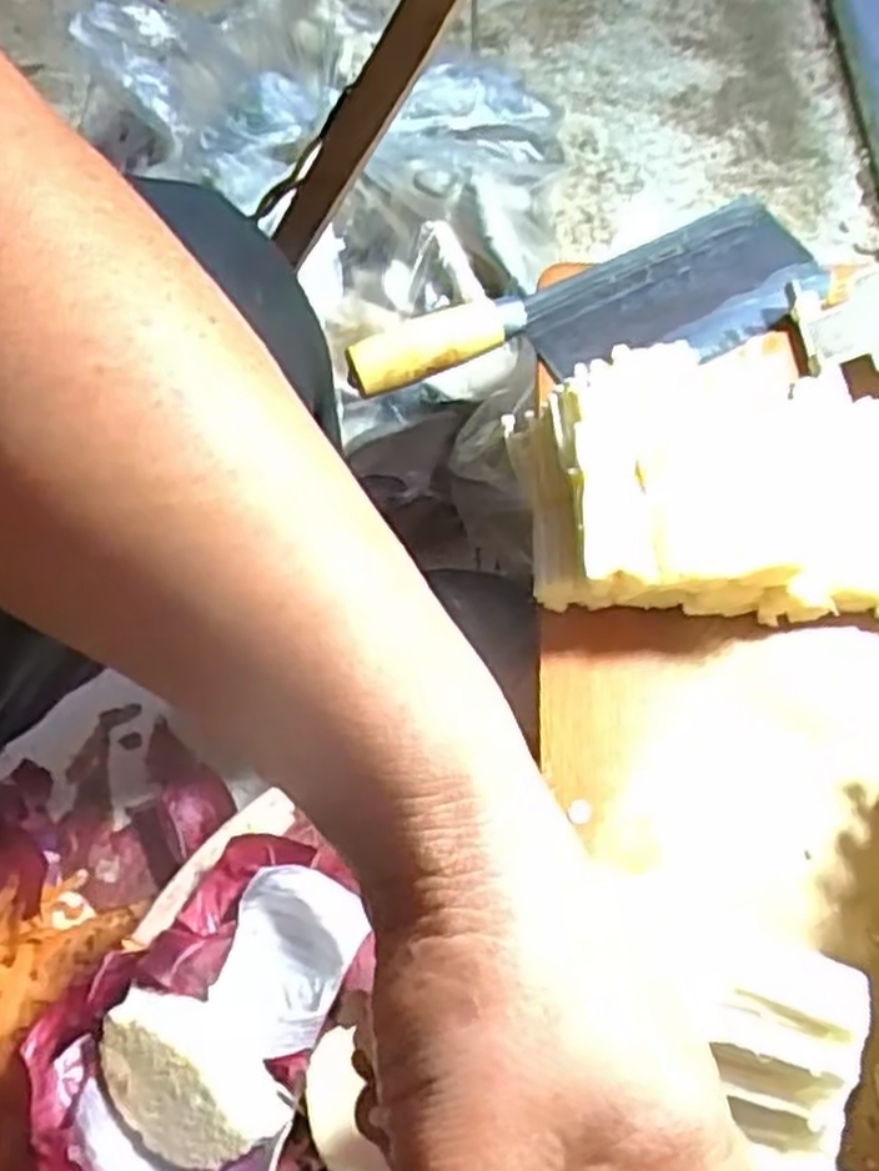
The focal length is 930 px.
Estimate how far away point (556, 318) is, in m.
0.49
